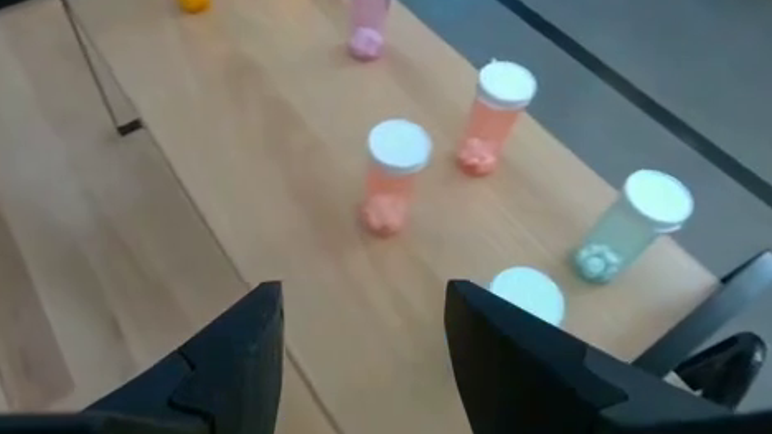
Viewing the camera frame through a mirror by mistake, on which side of the gripper would the round white cap at pixel <659, 195> seem to be, left or right?
left
In a photo editor, should I drag the round white cap at pixel <659, 195> left or right to bring it horizontally closer to the orange white-capped bottle at pixel <398, 142>?
left
